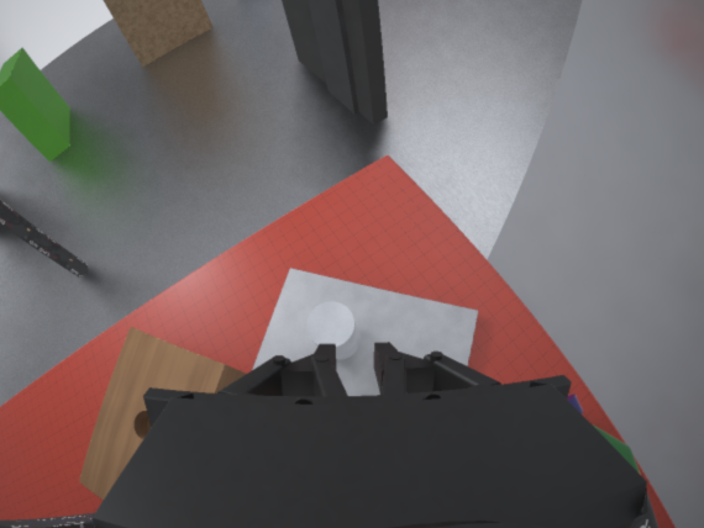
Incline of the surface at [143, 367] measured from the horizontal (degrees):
0°
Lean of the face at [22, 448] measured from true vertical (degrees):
90°
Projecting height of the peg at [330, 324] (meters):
0.04 m
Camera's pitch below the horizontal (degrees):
64°
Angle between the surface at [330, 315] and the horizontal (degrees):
0°
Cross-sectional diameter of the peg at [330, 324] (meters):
0.03 m
